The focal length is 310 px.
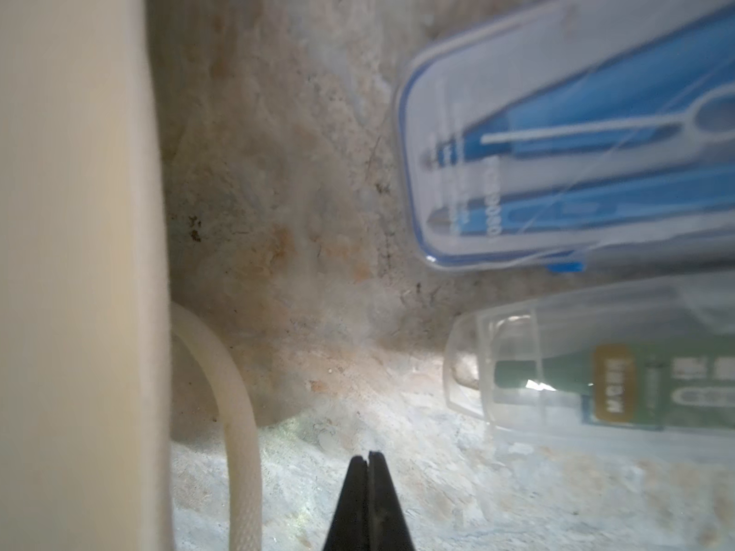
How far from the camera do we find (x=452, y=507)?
0.446 feet

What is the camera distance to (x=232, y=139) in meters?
0.117

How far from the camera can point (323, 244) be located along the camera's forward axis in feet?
0.383

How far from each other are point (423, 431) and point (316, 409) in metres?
0.052

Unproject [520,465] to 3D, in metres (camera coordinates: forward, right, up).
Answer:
(0.116, 0.059, -0.068)

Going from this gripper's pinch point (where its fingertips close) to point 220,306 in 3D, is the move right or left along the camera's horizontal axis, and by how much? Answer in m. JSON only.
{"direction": "left", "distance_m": 0.071}

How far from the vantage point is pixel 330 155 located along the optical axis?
0.343 ft

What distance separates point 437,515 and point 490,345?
0.298 feet

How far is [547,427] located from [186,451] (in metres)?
0.225

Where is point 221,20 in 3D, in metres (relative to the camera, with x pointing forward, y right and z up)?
(0.104, -0.048, 0.077)

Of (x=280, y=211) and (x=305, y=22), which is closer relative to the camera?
(x=305, y=22)

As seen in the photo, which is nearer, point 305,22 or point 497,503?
point 305,22

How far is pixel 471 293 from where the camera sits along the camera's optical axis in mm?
102

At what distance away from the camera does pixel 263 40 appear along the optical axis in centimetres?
10.1

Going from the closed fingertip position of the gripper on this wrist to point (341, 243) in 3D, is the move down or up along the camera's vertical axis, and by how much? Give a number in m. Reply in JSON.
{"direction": "up", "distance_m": 0.065}

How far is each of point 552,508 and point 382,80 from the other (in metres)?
0.155

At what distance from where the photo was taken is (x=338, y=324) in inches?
4.97

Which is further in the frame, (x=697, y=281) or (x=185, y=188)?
(x=185, y=188)

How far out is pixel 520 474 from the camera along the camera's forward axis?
4.63 inches

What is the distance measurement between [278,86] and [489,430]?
0.450 ft

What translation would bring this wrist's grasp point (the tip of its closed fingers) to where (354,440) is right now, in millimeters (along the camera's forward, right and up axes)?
(52, -5, -19)

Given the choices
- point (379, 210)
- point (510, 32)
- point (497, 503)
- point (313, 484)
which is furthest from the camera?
point (313, 484)

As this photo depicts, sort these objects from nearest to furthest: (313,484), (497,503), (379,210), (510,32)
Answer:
(510,32), (379,210), (497,503), (313,484)

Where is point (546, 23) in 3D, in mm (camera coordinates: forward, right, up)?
(75, 42, 55)

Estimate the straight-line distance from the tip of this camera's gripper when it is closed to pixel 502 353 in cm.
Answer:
5.6

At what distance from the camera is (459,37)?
0.268ft

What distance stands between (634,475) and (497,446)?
4.2cm
